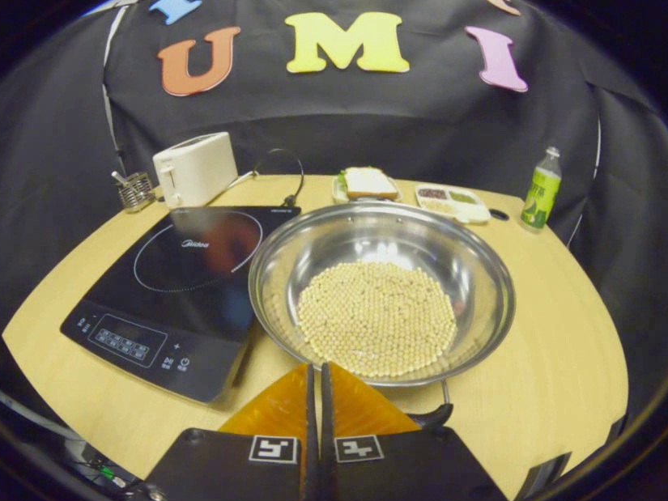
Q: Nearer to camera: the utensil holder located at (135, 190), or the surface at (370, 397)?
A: surface at (370, 397)
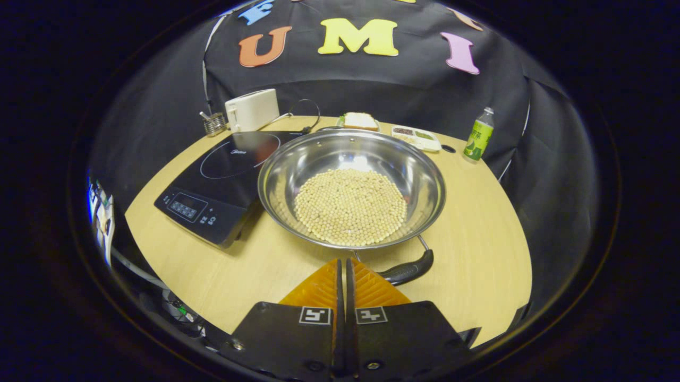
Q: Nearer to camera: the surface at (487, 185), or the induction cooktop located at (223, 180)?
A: induction cooktop located at (223, 180)
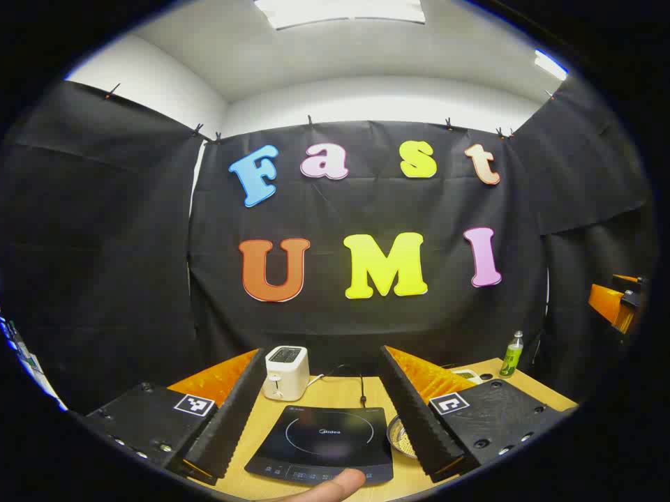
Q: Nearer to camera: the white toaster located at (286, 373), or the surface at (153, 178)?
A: white toaster located at (286, 373)
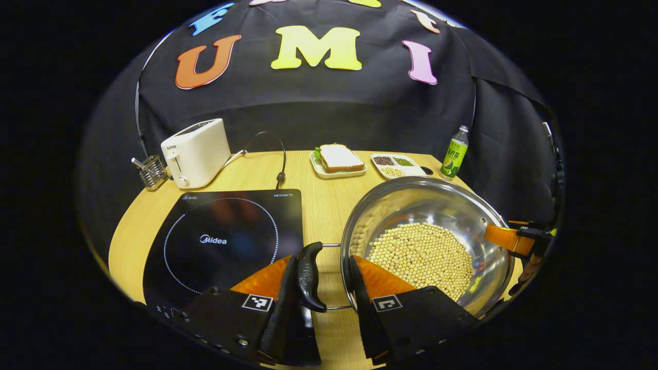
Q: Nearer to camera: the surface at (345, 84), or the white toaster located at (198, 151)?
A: white toaster located at (198, 151)
